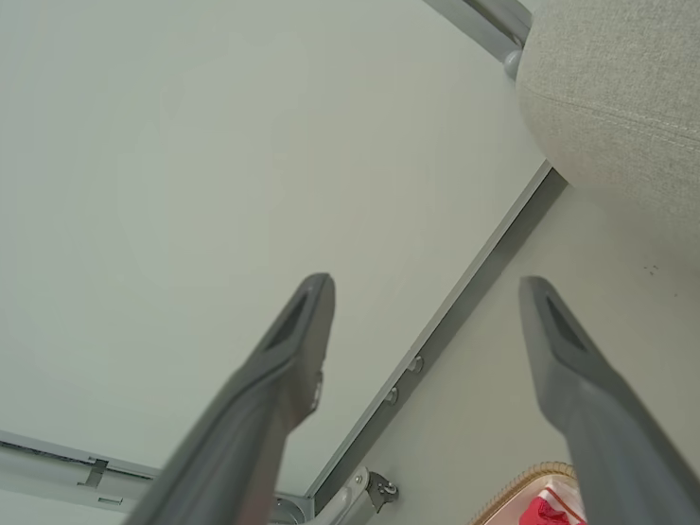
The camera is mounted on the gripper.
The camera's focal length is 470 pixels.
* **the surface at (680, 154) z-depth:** 22.5 cm
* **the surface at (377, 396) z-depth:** 92.4 cm
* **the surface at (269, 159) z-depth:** 69.7 cm
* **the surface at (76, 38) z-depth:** 60.7 cm
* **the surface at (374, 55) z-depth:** 64.2 cm
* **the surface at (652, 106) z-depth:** 24.0 cm
